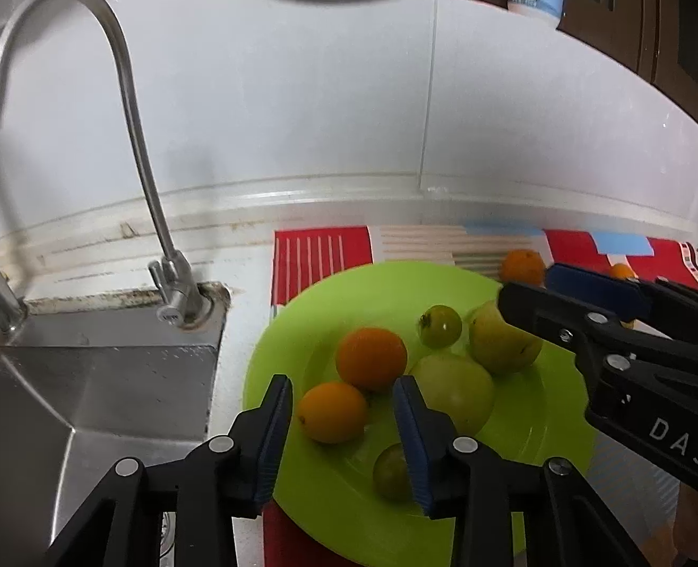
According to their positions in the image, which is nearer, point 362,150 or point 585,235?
point 362,150

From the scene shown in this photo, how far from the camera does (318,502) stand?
0.415ft

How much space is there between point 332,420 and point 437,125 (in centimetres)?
26.6

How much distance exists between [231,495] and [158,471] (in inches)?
0.92

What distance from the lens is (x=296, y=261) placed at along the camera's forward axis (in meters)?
0.27

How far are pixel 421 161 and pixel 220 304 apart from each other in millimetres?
229

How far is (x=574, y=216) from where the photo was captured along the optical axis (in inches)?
13.08

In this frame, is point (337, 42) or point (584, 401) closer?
point (584, 401)

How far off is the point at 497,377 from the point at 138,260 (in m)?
0.35

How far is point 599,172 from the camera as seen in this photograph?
311mm

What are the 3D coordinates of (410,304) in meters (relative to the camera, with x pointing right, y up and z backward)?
(0.046, -0.015, -0.238)

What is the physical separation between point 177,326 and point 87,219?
183 millimetres

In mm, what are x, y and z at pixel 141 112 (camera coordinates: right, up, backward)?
(-187, 160, -223)

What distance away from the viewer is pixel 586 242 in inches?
12.72

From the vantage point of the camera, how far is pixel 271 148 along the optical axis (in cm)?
27.2

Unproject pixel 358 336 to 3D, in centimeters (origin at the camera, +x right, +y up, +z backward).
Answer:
(0.5, -2.9, -17.6)

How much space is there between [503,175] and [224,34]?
0.30 m

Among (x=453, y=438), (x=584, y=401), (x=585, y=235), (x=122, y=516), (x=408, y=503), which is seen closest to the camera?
(x=122, y=516)

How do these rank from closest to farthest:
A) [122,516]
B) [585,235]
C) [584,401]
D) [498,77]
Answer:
1. [122,516]
2. [584,401]
3. [498,77]
4. [585,235]

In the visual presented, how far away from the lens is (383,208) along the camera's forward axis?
31.1 cm

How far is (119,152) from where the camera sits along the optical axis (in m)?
0.24

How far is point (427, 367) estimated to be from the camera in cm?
15.4

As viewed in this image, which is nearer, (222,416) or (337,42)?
(222,416)
